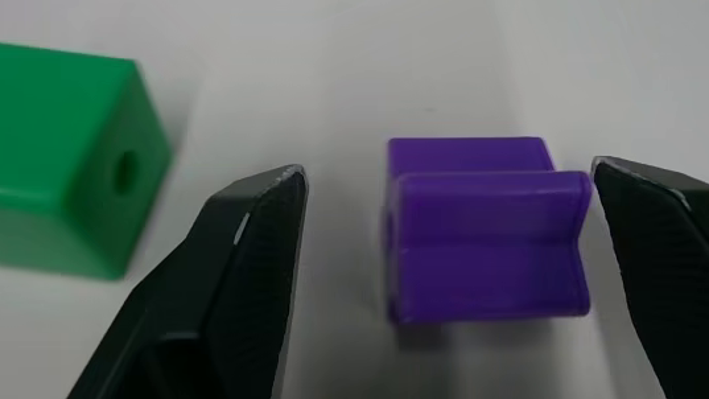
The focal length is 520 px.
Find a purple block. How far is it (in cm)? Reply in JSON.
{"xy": [490, 226], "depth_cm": 8.1}
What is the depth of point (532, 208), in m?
0.078
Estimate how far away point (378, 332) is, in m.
0.092
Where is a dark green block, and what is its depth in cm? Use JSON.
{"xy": [60, 160], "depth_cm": 7.4}
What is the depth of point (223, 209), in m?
0.078
